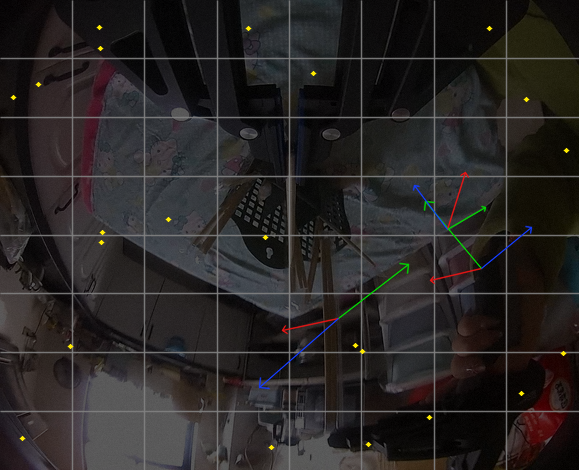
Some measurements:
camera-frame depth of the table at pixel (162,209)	0.434 meters.
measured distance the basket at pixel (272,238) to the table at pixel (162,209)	0.292 meters.
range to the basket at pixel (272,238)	0.314 meters.
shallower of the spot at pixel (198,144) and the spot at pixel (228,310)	The spot at pixel (198,144).
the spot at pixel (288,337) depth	1.422 meters.
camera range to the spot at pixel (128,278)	1.357 meters.
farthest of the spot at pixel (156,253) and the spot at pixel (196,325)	The spot at pixel (196,325).
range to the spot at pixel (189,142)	0.323 meters.
